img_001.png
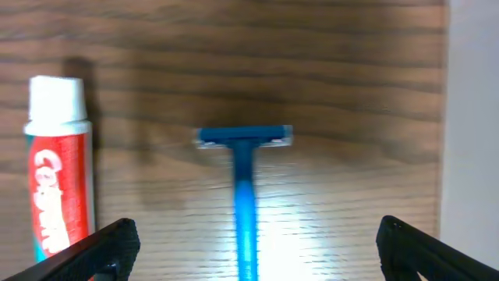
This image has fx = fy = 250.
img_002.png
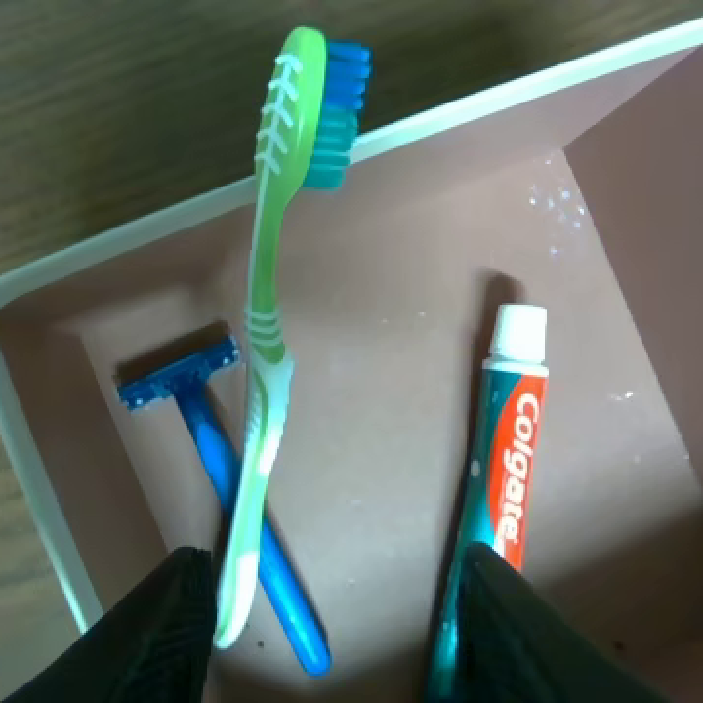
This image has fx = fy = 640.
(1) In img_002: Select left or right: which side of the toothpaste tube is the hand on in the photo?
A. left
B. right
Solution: A.
